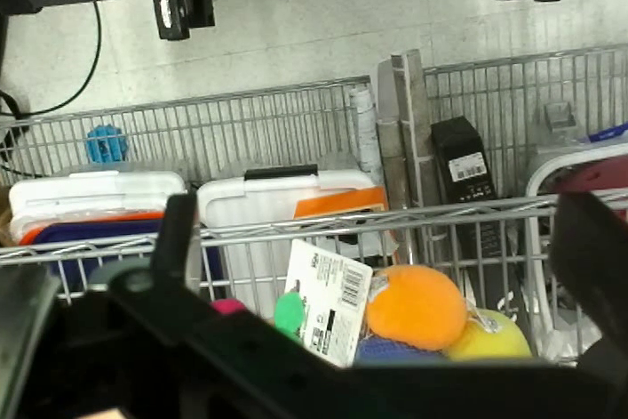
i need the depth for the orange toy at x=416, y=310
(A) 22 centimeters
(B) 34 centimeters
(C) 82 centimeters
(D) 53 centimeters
(D)
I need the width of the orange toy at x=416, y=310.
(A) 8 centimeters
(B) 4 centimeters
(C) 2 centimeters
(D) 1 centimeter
(A)
